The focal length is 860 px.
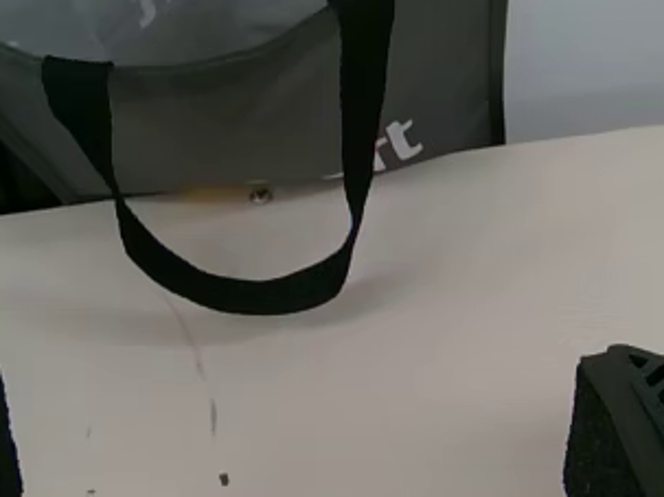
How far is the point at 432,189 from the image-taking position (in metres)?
0.53

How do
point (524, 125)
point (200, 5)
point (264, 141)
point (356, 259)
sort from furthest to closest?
point (524, 125) > point (200, 5) > point (356, 259) > point (264, 141)

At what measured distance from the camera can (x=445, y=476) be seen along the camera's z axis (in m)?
0.37

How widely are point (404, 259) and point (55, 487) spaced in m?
0.22

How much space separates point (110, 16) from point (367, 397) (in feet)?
1.03

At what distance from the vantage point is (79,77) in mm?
324

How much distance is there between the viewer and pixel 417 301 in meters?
0.46

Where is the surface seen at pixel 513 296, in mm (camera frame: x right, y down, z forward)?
(97, 26, 456)

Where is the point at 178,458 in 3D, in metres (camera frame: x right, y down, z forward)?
(-0.069, 0.096, 0.384)

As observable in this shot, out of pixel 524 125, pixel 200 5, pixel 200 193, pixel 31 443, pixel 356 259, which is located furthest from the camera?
pixel 524 125

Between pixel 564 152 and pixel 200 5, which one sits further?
pixel 200 5

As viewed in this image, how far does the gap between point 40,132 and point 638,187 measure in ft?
1.15

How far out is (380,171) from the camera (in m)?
0.54

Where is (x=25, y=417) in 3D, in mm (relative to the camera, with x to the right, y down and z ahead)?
(-147, 81, 407)

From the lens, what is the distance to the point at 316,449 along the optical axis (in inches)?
15.12

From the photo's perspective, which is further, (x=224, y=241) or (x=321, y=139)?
(x=224, y=241)

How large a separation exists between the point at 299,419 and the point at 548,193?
22.5cm

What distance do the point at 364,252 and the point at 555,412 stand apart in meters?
0.15

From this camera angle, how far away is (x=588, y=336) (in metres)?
0.43

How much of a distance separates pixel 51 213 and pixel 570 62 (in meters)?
0.48

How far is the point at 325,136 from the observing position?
44.7 cm

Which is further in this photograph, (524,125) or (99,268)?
(524,125)

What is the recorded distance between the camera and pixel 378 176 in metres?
0.55
